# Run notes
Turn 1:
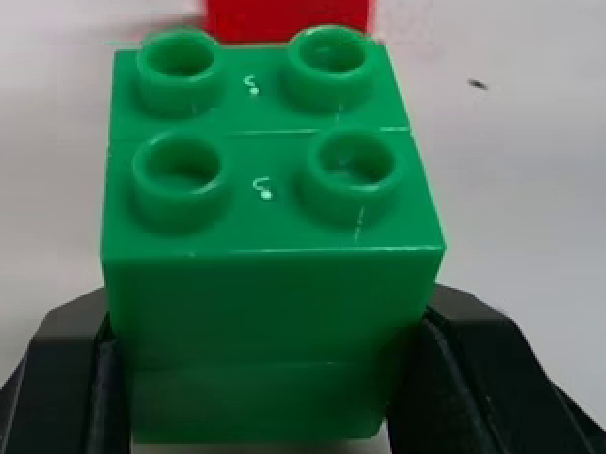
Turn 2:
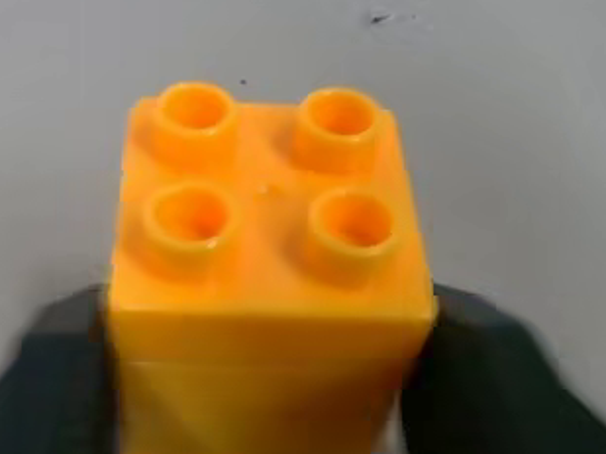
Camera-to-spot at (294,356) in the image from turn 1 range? 0.085 meters.
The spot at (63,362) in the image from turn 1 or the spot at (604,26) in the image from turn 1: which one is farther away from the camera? The spot at (604,26) in the image from turn 1.
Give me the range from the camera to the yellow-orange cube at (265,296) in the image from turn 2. 0.078 meters.
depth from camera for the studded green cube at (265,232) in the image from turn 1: 0.076 meters.
